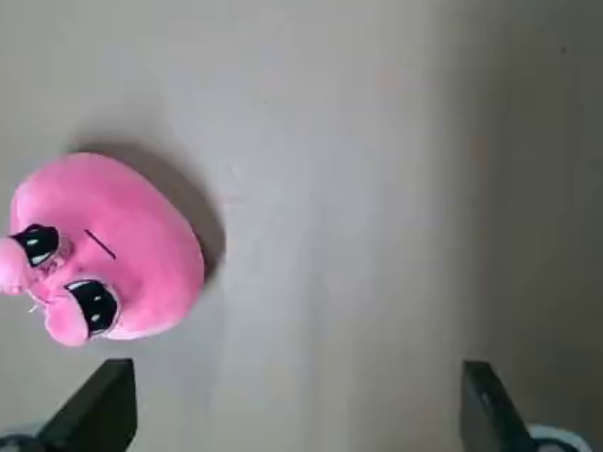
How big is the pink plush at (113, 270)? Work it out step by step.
Actual size: about 19.5 cm
Opposite edges: (16, 191), (177, 322)
Size in pixels = sqrt((177 - 16)^2 + (322 - 191)^2) = 208 px
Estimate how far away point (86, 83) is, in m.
0.570
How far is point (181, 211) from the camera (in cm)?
58.9
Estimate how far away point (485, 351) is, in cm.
60.5
